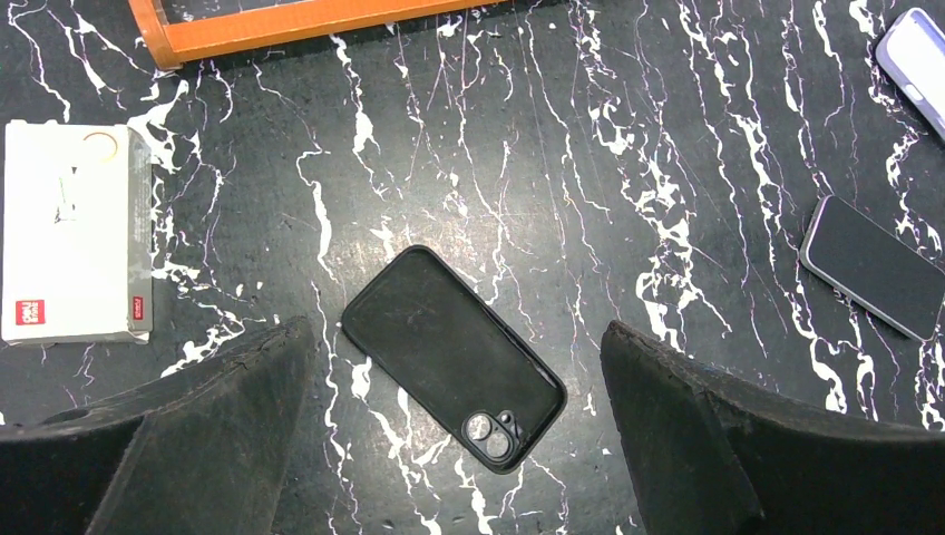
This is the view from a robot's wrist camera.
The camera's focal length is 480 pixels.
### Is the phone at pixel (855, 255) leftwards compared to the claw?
Nope

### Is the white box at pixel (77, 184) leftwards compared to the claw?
Yep

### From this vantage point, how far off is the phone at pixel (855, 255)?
About 16 inches

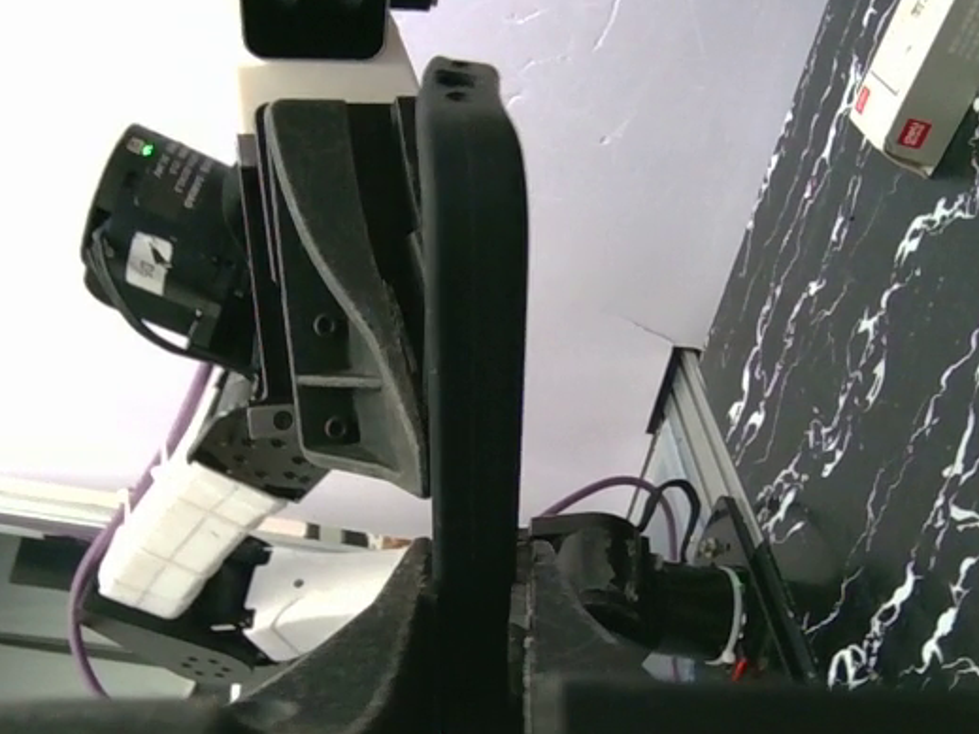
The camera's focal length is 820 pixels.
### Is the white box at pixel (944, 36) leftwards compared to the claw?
Nope

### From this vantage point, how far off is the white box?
About 14 inches

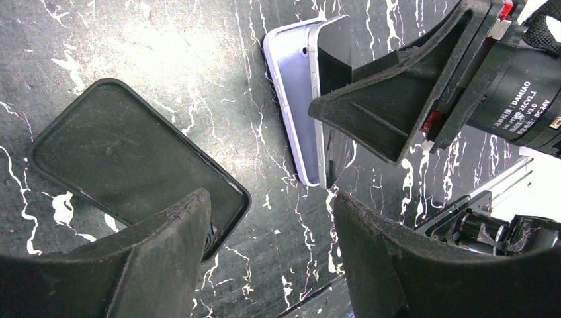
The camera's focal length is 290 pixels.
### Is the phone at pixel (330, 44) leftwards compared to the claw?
Nope

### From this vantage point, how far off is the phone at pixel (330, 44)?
About 10 inches

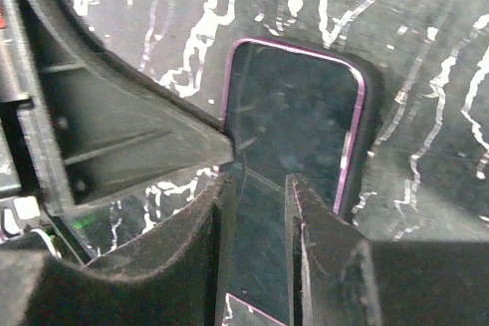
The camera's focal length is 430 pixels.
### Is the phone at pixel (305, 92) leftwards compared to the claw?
Nope

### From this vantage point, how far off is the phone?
About 8 inches

